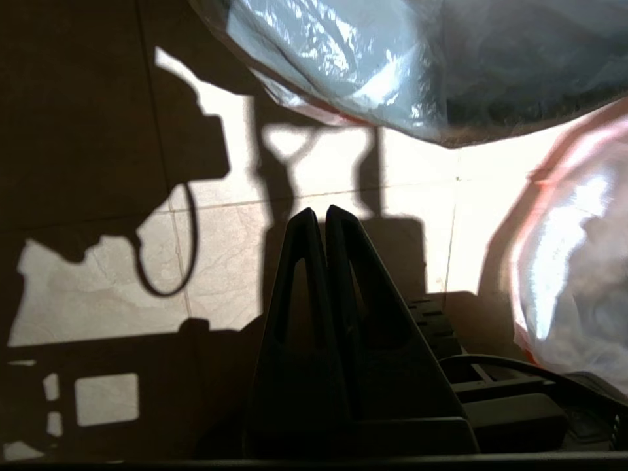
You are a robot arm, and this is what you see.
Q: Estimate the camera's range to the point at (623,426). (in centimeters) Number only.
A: 29.6
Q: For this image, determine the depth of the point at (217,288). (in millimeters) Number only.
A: 448
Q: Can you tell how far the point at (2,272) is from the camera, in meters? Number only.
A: 0.389
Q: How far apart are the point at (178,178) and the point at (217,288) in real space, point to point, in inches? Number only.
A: 4.9
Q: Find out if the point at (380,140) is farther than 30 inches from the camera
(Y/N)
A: N
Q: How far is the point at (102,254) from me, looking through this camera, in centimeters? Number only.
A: 40.6
